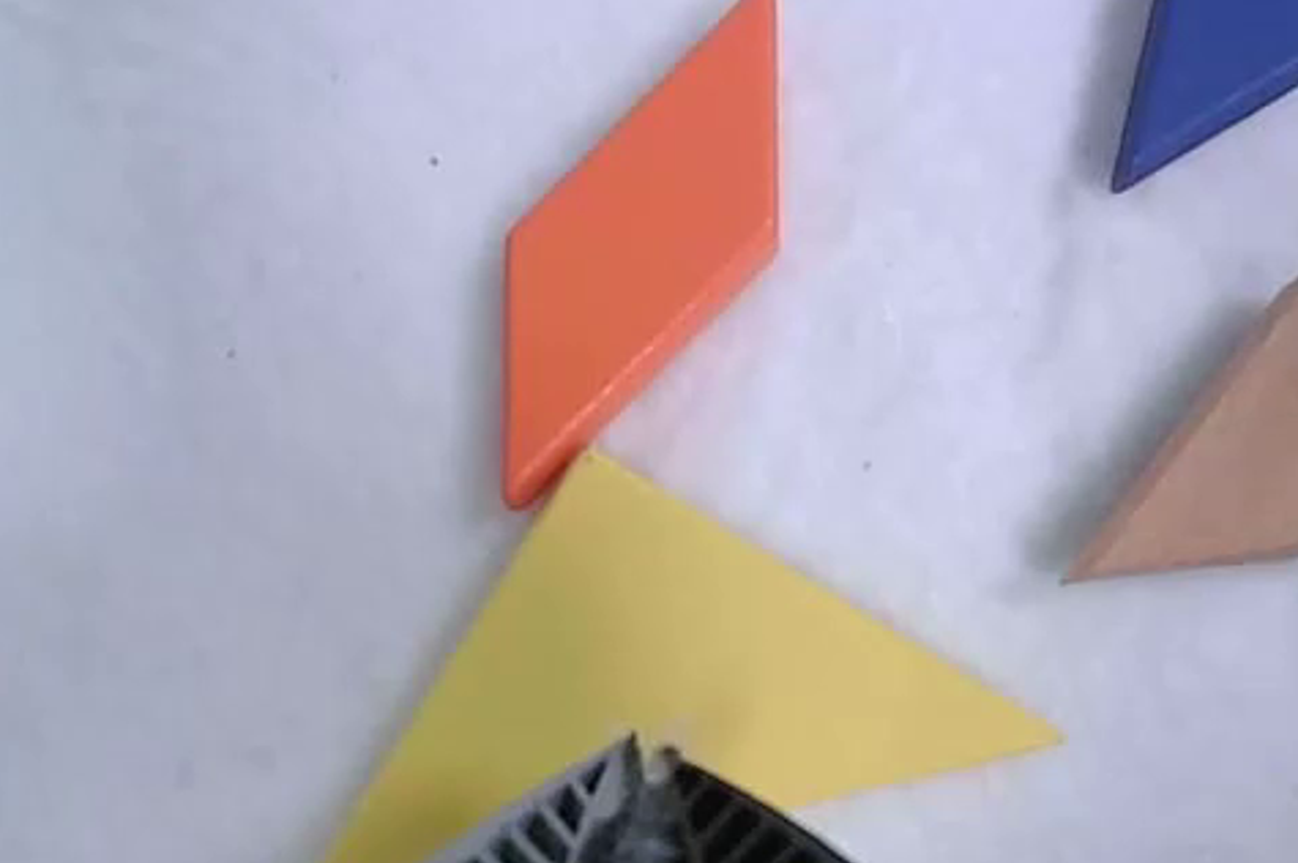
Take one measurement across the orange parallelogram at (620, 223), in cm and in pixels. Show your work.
Physical size ≈ 2.6 cm
Opposite edges: (568, 172), (714, 315)
Size in pixels = √((714 - 568)² + (315 - 172)²) = 204 px
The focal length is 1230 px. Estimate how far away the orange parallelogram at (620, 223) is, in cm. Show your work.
Depth = focal length × physical size / size in pixels = 1230 × 2.6 / 204 = 15.7 cm
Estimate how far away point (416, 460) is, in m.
0.160
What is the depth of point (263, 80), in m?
0.165
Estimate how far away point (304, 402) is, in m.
0.161
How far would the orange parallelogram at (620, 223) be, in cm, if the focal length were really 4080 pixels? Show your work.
Depth = focal length × physical size / size in pixels = 4080 × 2.6 / 204 = 52.0 cm
